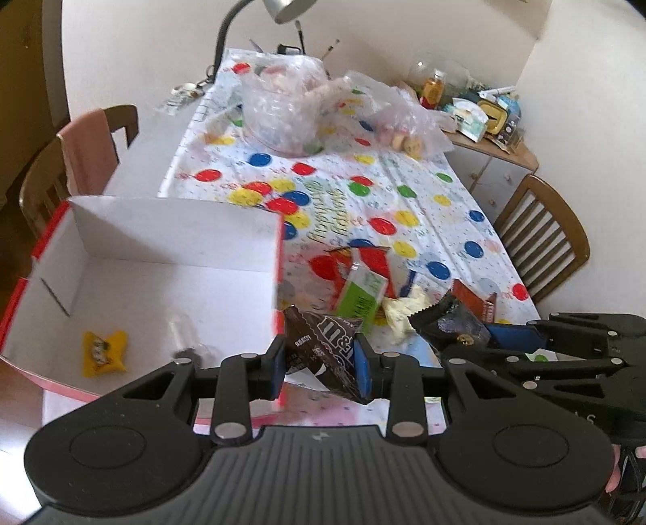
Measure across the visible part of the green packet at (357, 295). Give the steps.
Actual size ≈ 4.7 cm
Opposite edges: (342, 289), (379, 304)
Size in the image = √((379 - 342)² + (304 - 289)²) = 40 px
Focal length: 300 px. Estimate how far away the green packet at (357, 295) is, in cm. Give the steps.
Distance = focal length · actual size / size in the image = 300 · 4.7 / 40 = 35.2 cm
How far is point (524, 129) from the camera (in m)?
0.965
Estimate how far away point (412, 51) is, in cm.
81.9
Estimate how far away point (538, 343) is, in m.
0.170
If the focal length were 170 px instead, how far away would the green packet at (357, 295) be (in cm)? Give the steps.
Distance = focal length · actual size / size in the image = 170 · 4.7 / 40 = 20.0 cm
